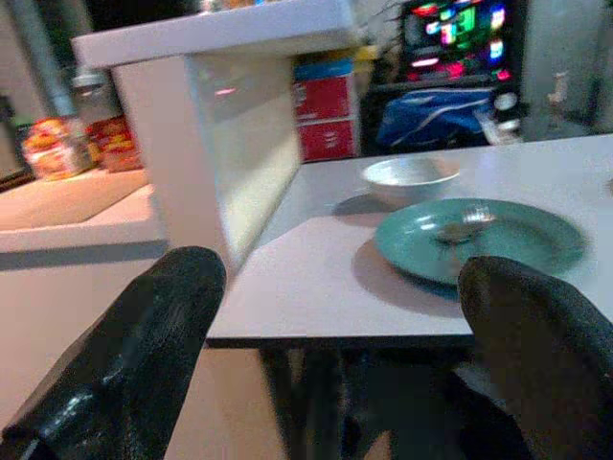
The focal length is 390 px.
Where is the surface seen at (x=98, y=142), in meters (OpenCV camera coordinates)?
(-0.503, -0.211, 0.925)

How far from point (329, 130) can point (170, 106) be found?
592 millimetres

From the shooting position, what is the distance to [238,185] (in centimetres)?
57.4

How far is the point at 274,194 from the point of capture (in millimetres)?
753

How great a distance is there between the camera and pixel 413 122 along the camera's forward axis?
1.007 meters

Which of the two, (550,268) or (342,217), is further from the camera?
(342,217)

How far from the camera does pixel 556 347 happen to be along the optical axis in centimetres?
6.7

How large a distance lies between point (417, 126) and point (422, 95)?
11.4 centimetres

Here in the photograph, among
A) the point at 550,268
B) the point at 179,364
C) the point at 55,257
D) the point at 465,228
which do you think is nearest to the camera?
the point at 179,364

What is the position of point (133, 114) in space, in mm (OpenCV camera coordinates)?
(-215, -142, 475)

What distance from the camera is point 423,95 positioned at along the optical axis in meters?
1.049

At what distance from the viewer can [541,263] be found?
407mm

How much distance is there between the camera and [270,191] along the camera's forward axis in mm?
725

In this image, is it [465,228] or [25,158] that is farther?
[25,158]

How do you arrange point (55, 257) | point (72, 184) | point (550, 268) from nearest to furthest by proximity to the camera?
1. point (550, 268)
2. point (55, 257)
3. point (72, 184)

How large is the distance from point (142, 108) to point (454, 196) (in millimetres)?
482

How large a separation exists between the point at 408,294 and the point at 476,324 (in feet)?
1.058

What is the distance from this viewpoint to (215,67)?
0.522 meters

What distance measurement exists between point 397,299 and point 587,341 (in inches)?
13.89

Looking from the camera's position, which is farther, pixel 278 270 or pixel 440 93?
pixel 440 93

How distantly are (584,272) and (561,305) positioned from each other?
407mm

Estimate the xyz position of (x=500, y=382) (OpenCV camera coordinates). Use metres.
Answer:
(0.043, 0.034, 0.087)

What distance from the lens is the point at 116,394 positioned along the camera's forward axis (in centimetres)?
5.6
